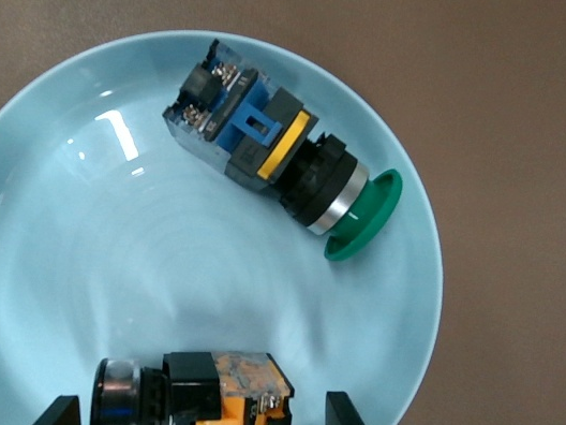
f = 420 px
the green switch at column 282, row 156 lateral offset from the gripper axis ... right: 1.0 inches
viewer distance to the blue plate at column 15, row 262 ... 6.5 inches
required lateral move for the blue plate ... left
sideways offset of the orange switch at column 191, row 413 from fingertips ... left: 0.1 inches
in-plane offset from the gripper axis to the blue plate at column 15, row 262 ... left: 3.0 inches, up: 2.2 inches
